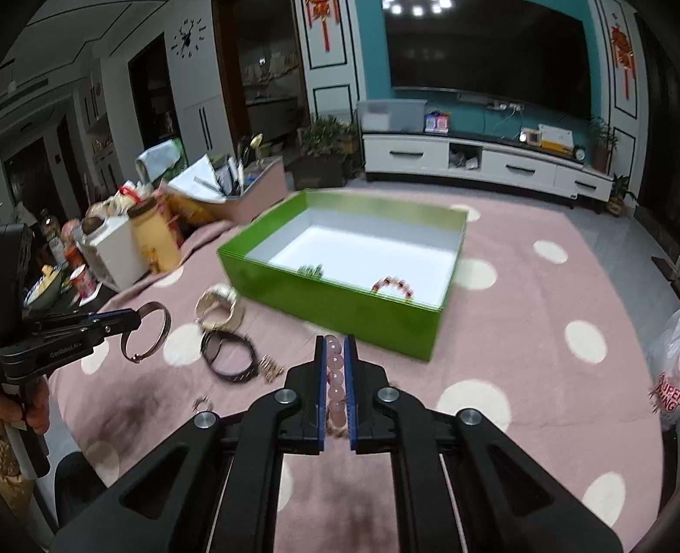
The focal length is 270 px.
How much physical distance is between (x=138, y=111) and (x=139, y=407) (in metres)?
4.18

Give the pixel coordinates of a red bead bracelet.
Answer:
(395,289)

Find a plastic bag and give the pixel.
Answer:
[671, 362]

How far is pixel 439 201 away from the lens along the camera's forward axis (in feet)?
1.73

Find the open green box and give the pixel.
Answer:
(332,304)

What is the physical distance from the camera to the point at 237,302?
0.31m

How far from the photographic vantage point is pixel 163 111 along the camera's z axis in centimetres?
283.5

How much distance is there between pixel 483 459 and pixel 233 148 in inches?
117.72

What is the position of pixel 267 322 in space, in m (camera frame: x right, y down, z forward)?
(-0.087, 0.056, 0.313)

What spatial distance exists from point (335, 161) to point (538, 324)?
1732 millimetres

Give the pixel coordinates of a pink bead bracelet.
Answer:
[335,378]

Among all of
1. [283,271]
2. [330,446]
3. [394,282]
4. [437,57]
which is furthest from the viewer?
[437,57]

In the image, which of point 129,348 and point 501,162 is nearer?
point 129,348

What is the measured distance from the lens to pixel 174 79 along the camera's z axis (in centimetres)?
197.9

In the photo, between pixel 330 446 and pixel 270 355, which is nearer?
pixel 330 446

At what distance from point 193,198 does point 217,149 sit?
2572 mm

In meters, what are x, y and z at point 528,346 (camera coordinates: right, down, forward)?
(0.209, 0.078, 0.235)

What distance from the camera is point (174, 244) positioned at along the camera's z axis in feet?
1.43

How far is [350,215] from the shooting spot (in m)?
0.43

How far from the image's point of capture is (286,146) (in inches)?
139.40

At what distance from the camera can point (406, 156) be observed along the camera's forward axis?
5.591 feet
